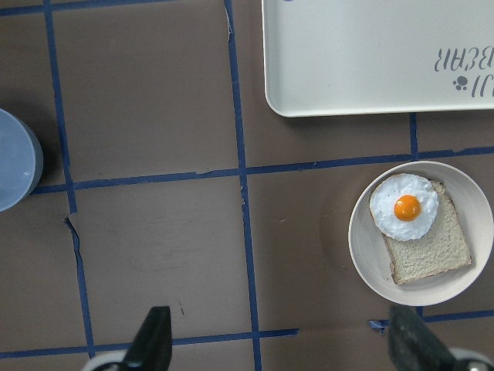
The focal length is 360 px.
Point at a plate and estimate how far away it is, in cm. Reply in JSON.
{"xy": [371, 259], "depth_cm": 49.9}
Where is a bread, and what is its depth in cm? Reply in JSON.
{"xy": [441, 251], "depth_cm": 49.0}
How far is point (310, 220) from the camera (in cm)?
50.5
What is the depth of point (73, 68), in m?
0.48
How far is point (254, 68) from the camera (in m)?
0.48
